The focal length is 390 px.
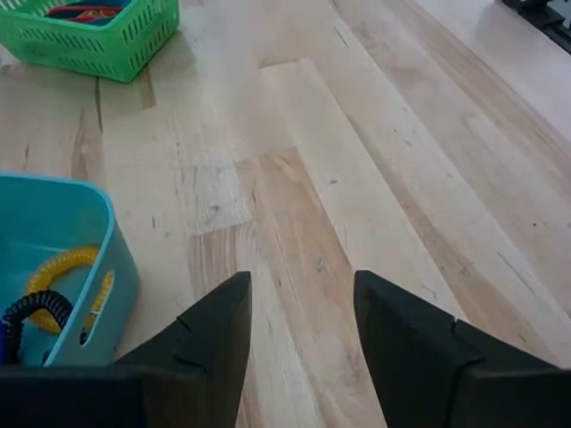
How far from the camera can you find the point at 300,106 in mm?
286

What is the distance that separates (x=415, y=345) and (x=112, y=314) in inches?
5.89

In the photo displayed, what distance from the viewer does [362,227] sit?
226mm

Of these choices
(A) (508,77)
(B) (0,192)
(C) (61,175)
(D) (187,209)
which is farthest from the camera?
(A) (508,77)

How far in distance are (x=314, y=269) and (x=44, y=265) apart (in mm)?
153

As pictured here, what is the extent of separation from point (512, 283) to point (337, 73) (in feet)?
0.64

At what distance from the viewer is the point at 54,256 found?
220 millimetres

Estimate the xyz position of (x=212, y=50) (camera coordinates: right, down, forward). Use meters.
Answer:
(-0.064, -0.142, 0.332)

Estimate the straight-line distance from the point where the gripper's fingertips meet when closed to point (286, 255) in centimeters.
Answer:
10.9

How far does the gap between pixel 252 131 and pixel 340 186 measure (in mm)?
77

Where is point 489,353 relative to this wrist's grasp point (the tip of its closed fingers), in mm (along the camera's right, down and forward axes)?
(27, 2, -47)

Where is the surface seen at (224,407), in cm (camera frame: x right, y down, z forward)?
(-1.1, 3.5, 6.9)

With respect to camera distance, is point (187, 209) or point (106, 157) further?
point (106, 157)

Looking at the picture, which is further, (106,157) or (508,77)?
(508,77)

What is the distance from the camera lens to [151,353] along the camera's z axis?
0.06 m

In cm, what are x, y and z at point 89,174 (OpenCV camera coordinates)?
(-13.5, -2.7, 25.8)

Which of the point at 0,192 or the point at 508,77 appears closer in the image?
the point at 0,192

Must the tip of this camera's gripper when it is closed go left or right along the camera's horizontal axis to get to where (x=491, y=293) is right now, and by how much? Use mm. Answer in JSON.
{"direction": "right", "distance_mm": 101}

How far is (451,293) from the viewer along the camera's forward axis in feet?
0.66

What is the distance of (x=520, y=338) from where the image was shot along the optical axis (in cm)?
18.8

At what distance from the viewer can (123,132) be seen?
280 millimetres

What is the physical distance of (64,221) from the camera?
0.659 feet

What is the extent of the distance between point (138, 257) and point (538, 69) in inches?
12.50

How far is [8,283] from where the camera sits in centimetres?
21.3

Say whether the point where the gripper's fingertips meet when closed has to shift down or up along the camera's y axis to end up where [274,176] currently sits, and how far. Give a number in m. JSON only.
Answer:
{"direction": "up", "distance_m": 0.044}

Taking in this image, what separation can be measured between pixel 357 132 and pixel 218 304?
0.21m

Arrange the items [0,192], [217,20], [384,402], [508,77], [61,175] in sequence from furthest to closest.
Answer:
[217,20] > [508,77] > [61,175] > [0,192] > [384,402]
